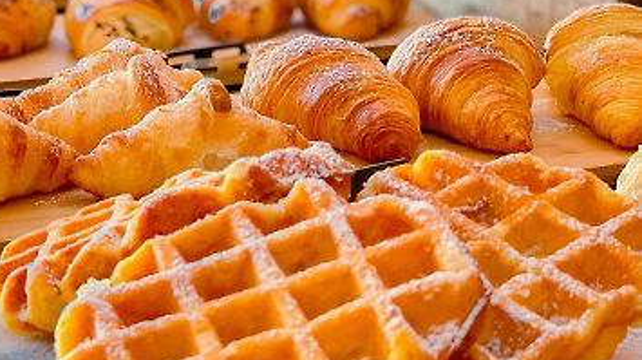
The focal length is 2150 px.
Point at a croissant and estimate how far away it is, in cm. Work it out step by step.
Pixel: (181, 143)
Edges: (71, 174), (290, 125)
Apparent span = sqrt((290 - 71)^2 + (174 - 125)^2) = 224 px
Real span ≈ 10.6 cm
Depth = focal length * real span / apparent span = 2150 * 10.6 / 224 = 101.7 cm
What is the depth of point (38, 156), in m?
1.03
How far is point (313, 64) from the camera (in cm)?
108.8
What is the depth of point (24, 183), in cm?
102.9
